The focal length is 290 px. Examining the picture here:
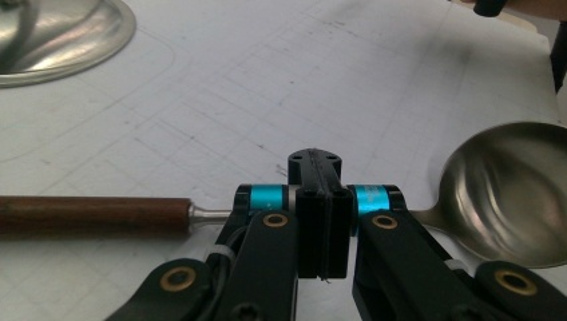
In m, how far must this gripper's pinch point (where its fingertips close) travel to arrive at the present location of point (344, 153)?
0.07

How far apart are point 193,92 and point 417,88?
0.18m

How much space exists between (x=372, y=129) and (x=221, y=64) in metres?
0.12

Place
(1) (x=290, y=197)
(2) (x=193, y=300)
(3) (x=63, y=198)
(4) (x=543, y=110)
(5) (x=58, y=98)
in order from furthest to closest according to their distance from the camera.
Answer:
(4) (x=543, y=110)
(5) (x=58, y=98)
(3) (x=63, y=198)
(1) (x=290, y=197)
(2) (x=193, y=300)

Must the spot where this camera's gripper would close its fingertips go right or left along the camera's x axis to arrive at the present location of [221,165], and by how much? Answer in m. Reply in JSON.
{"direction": "left", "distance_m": 0.044}

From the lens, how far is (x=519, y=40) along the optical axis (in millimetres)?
333

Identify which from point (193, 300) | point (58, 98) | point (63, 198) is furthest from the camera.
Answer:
point (58, 98)

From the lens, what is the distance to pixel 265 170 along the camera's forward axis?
0.16m

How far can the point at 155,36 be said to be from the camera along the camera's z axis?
0.23 m

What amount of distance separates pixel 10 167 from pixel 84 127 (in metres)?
0.04

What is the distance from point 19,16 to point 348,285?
0.27 meters

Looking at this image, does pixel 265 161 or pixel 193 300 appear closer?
pixel 193 300

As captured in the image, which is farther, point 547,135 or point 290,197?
point 547,135

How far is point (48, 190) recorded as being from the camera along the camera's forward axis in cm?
13.7

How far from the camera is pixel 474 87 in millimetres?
254

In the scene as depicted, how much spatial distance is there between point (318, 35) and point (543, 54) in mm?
260

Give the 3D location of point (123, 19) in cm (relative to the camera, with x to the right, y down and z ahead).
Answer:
(-12.9, -11.4, 23.3)

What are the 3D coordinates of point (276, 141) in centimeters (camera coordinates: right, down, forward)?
(-0.5, -1.2, 17.9)

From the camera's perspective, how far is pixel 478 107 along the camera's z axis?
23.5cm

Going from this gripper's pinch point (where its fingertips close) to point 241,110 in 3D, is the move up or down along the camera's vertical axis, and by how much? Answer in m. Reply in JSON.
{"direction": "up", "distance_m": 0.041}

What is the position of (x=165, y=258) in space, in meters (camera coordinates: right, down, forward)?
(-0.052, 0.043, 0.126)

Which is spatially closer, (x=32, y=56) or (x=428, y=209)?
(x=428, y=209)

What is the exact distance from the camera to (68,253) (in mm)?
121

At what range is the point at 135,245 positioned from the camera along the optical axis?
12.7 cm

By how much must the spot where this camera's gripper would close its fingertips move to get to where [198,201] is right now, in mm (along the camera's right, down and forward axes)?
(-52, 13, 32)

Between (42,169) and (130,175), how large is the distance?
42 mm

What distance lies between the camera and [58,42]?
0.20 meters
